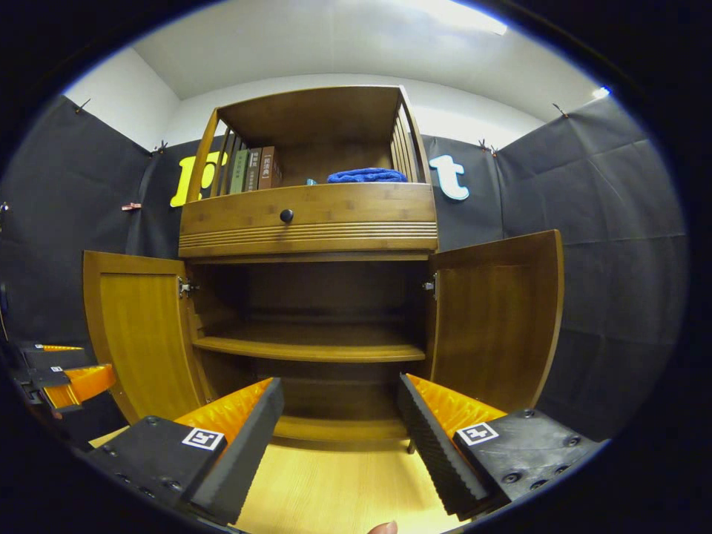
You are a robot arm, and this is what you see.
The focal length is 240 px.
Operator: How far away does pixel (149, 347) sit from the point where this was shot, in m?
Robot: 0.281 metres
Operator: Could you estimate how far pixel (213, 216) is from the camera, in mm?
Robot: 409 millimetres
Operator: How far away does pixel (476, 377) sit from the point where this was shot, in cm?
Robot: 26.5 centimetres
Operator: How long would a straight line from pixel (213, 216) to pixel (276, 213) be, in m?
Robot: 0.138 metres
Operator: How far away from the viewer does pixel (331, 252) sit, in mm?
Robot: 429 millimetres
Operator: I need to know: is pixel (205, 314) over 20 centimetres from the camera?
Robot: yes
